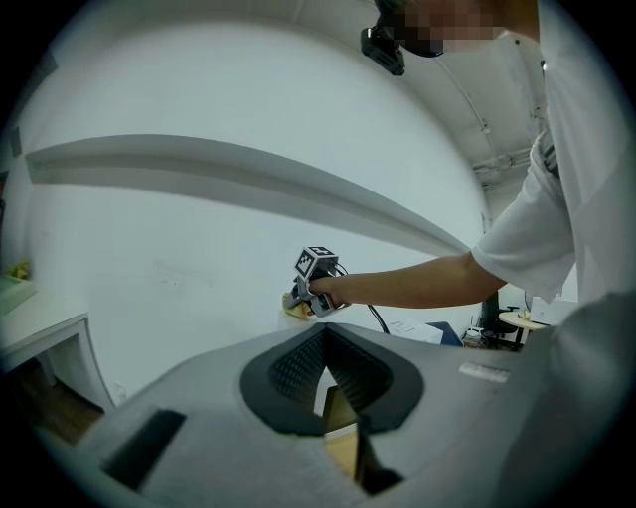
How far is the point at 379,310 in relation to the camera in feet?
2.628

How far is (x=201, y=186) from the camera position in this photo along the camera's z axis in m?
0.473

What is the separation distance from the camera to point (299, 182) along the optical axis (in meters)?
0.604

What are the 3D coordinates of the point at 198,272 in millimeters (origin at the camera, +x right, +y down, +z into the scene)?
(-450, 70, 466)

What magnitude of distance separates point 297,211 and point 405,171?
67.5cm

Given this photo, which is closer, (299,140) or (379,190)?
(299,140)

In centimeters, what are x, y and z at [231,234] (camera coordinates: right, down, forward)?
(-33.8, -7.2, 52.2)

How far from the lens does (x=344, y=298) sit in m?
0.308

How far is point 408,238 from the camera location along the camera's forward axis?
0.931 metres

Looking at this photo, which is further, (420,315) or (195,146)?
(420,315)

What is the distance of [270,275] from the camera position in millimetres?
575

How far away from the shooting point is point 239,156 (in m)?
0.443

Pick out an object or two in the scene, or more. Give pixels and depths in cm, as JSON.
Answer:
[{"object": "cloth", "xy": [294, 307], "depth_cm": 39.3}]

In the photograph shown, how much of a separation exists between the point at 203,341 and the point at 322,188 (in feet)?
2.668

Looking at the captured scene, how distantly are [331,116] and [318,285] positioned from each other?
0.732m

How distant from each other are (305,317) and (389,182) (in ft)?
2.319

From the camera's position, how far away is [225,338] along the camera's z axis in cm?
48.4
